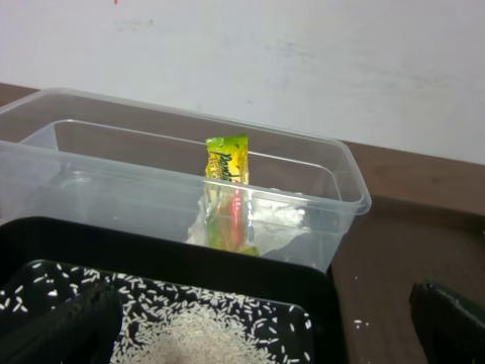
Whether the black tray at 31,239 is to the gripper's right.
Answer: no
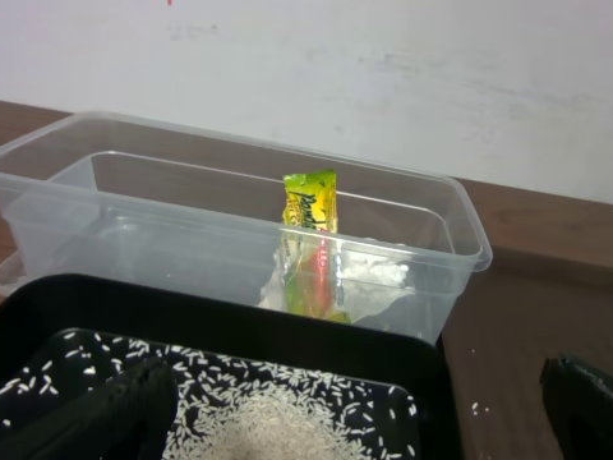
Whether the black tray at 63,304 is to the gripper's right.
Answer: no
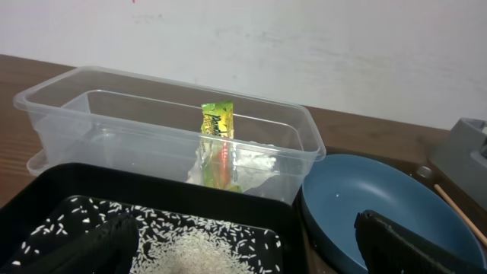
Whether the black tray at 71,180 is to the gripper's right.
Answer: no
